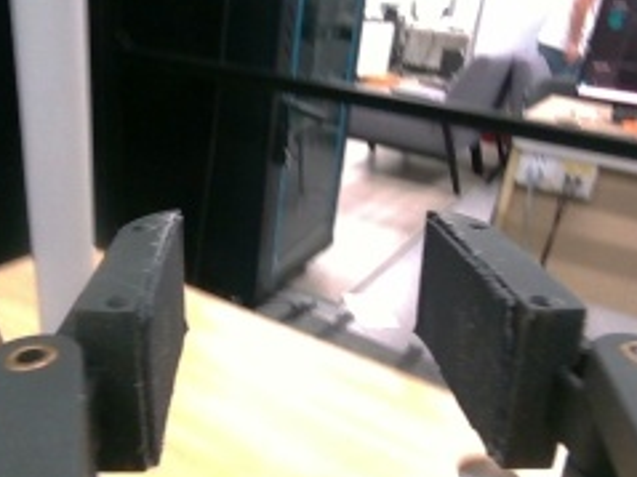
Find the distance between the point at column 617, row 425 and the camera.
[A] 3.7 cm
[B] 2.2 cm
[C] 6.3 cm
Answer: [C]
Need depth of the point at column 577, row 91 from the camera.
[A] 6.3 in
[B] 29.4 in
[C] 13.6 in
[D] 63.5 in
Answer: [D]
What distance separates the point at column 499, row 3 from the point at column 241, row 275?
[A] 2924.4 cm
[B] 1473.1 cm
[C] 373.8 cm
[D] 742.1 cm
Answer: [C]
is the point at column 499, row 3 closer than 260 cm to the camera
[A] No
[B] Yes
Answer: [A]
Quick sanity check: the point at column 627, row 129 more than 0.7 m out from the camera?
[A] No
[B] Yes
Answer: [B]
